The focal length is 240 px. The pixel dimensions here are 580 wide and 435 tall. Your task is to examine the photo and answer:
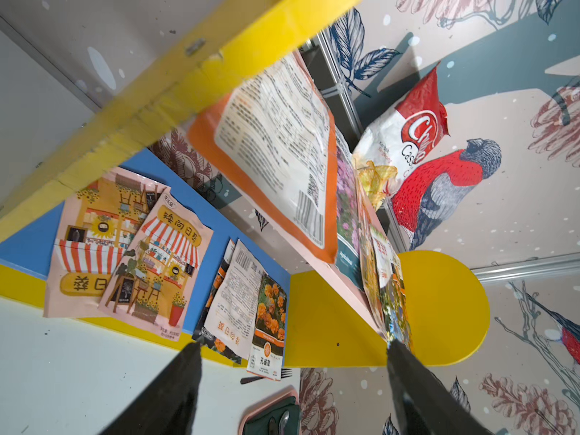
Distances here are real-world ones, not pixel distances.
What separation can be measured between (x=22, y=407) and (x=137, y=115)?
0.42 meters

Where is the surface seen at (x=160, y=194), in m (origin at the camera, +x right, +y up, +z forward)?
(-0.191, 0.032, 0.362)

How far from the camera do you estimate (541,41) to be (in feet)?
1.16

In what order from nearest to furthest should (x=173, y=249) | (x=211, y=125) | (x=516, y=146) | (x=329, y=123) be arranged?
(x=211, y=125) → (x=329, y=123) → (x=173, y=249) → (x=516, y=146)

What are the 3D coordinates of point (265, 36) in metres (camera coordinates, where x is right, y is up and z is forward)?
(-0.007, 0.052, 0.073)

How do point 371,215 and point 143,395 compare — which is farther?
point 371,215

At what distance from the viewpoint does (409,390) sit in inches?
3.04

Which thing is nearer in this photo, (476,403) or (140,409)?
(140,409)

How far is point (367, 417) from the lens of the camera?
0.74m

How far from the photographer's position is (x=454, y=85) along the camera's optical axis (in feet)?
1.35

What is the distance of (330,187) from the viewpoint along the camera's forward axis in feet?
0.62

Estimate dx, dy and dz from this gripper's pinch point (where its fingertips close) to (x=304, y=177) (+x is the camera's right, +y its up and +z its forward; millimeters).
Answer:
(7, 73, 64)

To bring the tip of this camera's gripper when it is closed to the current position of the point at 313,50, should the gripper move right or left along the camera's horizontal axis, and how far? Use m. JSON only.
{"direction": "right", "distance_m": 0.030}

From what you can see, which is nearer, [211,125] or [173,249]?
[211,125]

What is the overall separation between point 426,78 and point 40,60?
2.032 feet

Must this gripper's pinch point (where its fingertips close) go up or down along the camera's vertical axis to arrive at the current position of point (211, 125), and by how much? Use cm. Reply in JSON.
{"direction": "up", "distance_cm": 8.4}

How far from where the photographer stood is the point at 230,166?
10.6 cm

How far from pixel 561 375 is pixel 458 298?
1.481ft

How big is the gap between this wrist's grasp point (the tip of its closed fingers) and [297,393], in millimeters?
826

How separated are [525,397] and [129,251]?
91.0cm

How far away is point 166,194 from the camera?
0.37 meters

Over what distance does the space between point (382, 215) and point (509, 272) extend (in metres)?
0.51

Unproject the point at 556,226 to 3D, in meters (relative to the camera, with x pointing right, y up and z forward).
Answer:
(0.680, -0.022, 0.609)

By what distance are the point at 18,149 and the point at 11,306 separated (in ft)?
0.67

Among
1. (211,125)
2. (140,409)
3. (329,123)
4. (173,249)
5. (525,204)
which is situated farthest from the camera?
(525,204)

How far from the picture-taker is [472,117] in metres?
0.45

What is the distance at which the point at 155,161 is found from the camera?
0.37 metres
